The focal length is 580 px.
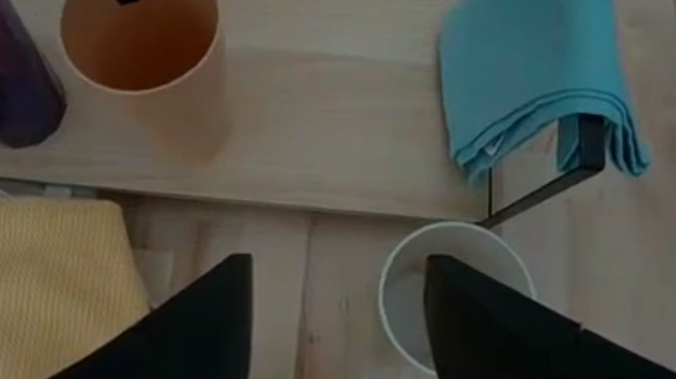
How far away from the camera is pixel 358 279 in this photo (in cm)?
41.2

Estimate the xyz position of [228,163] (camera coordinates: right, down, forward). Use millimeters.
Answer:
(-74, -17, 381)

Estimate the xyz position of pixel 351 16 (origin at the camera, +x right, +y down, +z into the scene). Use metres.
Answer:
(0.009, -0.124, 0.418)

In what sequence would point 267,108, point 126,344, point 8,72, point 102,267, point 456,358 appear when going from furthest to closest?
point 267,108, point 102,267, point 8,72, point 456,358, point 126,344

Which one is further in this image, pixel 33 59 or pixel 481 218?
pixel 481 218

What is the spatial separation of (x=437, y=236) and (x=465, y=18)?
148 millimetres

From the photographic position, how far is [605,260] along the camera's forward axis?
1.411 ft

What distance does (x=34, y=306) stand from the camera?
12.88 inches

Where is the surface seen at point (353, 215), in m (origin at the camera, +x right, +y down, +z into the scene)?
(0.010, 0.019, 0.423)

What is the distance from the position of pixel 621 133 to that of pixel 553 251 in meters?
0.175

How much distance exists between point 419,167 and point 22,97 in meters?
0.249

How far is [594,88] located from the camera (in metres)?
0.256

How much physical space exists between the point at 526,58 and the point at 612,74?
0.050 m

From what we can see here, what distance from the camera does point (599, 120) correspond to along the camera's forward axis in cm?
26.0

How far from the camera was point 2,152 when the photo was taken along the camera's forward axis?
0.370 meters

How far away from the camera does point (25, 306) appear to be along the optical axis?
1.068 feet

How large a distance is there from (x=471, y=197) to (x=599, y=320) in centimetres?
13.3

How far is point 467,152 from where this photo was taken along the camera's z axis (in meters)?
0.356

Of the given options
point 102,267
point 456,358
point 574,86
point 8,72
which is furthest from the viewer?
point 102,267

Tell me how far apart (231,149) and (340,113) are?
0.256 feet

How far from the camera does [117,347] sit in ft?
0.220

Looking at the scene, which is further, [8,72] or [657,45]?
[657,45]

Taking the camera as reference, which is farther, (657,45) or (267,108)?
(657,45)
